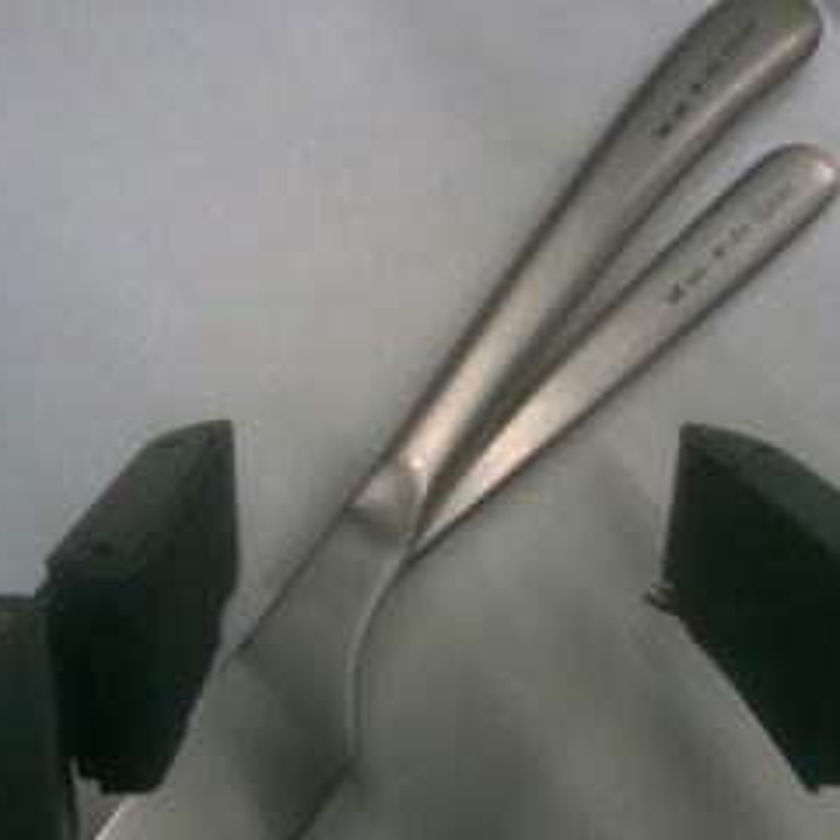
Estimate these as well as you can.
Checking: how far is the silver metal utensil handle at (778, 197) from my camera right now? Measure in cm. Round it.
12
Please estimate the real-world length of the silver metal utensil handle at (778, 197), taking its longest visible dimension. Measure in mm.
87
